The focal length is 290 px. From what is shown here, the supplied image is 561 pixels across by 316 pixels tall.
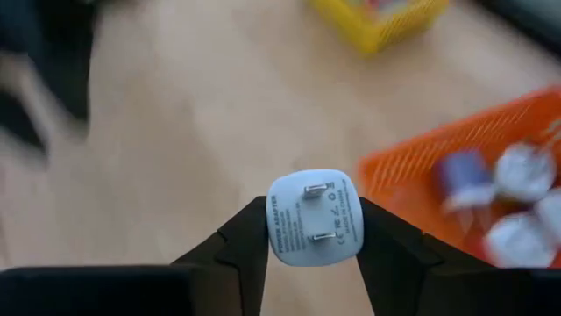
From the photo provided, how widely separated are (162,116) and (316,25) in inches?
7.09

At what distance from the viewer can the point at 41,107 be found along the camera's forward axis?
28.3 centimetres

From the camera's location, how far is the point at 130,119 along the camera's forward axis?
0.270 m

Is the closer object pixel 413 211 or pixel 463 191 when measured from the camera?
pixel 463 191

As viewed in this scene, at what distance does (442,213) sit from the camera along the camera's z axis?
21.0 cm

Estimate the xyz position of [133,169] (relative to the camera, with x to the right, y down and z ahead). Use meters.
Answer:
(-0.129, 0.009, 0.249)

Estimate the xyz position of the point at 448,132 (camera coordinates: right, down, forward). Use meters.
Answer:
(0.109, -0.018, 0.184)

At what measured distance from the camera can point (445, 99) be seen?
0.835 feet

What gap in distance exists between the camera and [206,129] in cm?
25.9

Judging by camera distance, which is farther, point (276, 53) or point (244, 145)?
point (276, 53)

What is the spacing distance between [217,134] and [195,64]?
0.284 ft

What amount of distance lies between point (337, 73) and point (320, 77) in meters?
0.016

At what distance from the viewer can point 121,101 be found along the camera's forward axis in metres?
0.279

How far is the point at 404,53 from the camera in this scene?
0.273 metres

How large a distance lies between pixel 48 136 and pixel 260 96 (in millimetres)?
207

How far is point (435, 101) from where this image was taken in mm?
254

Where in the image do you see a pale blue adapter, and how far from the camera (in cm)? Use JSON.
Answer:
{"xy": [313, 218], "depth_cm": 9.0}

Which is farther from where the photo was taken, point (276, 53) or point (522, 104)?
point (276, 53)
